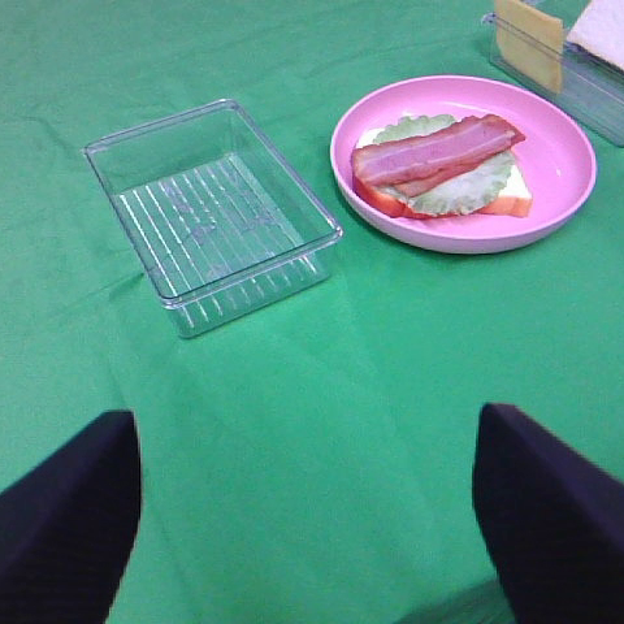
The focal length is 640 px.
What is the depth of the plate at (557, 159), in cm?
50.2
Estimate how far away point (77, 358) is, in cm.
43.6
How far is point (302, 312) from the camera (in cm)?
45.7
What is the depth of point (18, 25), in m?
0.743
